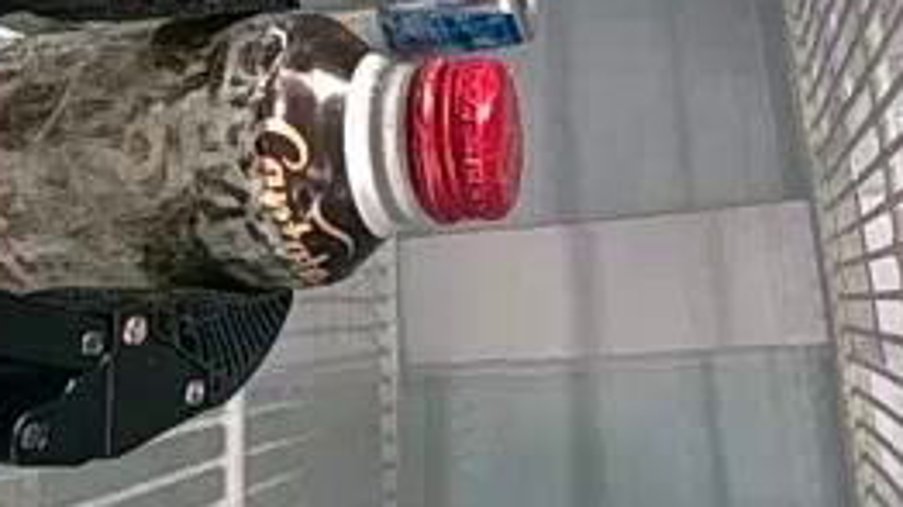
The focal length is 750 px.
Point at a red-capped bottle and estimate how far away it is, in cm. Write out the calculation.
Position in the image: (198, 153)
Edge pixels: (215, 18), (215, 287)
Apparent size = 287 − 18 = 269 px
Actual size ≈ 5.1 cm
Depth = focal length × actual size ÷ apparent size = 750 × 5.1 ÷ 269 = 14.2 cm
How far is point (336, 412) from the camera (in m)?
0.431
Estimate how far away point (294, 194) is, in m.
0.131
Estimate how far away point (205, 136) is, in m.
0.131
